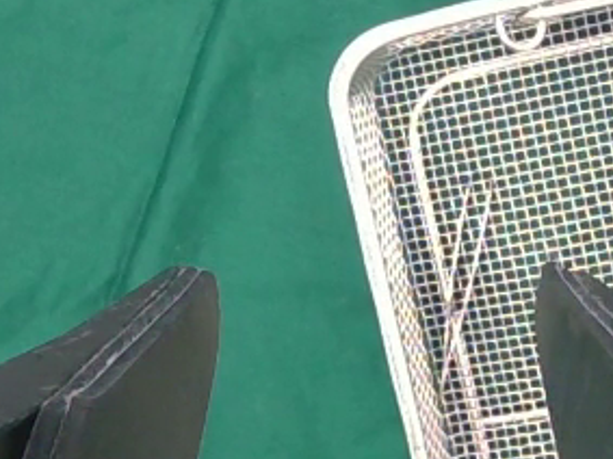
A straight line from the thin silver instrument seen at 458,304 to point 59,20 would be nine inches long.
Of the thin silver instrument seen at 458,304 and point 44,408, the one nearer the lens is point 44,408.
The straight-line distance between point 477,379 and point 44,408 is thirteen inches.
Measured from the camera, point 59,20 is fifteen inches away.
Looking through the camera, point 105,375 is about four inches away.
